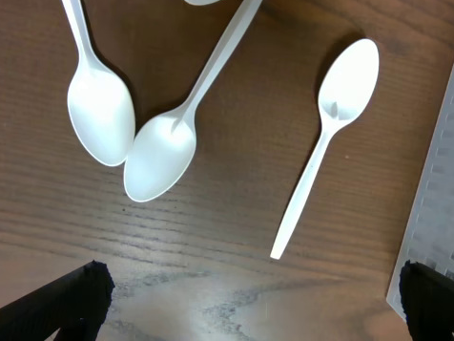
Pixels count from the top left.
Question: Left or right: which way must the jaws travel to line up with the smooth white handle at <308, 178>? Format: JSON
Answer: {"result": "right"}

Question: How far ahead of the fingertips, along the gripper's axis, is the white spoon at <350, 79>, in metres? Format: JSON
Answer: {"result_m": 0.153}

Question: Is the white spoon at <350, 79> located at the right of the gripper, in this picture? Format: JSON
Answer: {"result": true}

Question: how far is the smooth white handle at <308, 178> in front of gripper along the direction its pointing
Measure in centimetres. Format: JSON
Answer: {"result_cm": 13.4}

